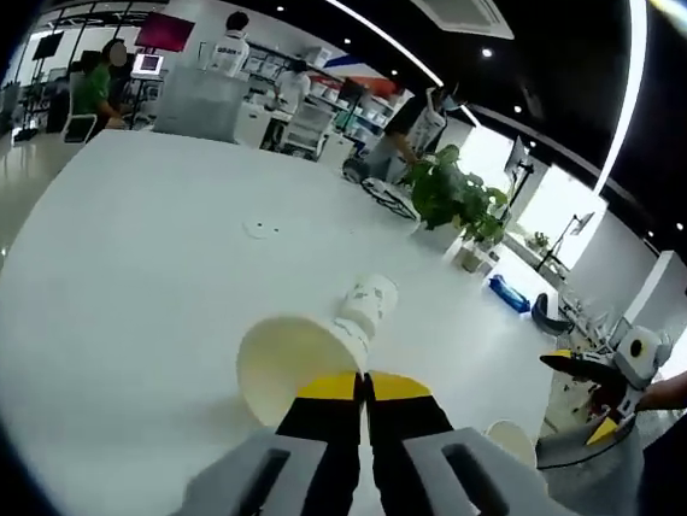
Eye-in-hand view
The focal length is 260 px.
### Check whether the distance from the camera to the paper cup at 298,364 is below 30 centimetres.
Yes

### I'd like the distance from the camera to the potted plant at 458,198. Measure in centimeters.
66.2 centimetres

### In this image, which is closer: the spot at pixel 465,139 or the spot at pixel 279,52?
The spot at pixel 279,52

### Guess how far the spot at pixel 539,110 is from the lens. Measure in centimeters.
284.5 centimetres

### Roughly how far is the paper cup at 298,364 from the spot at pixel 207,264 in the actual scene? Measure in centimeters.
26.9 centimetres

